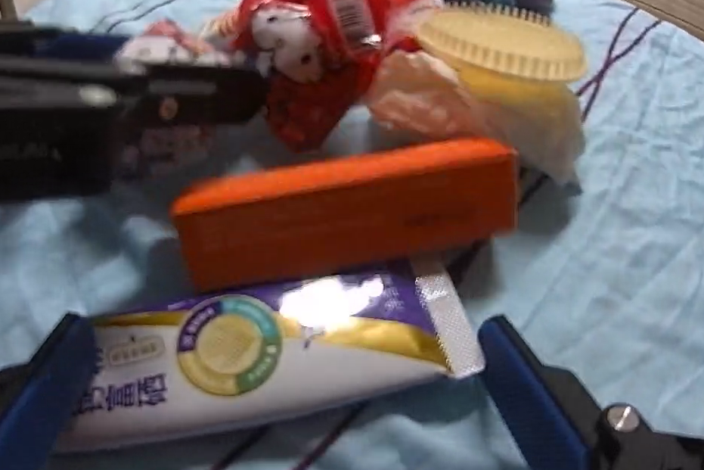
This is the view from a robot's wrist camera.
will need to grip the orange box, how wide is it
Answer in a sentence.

A grasp on the orange box requires a jaw opening of about 2.8 cm.

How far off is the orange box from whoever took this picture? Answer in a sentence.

Measured from the camera, the orange box is 11.8 cm away.

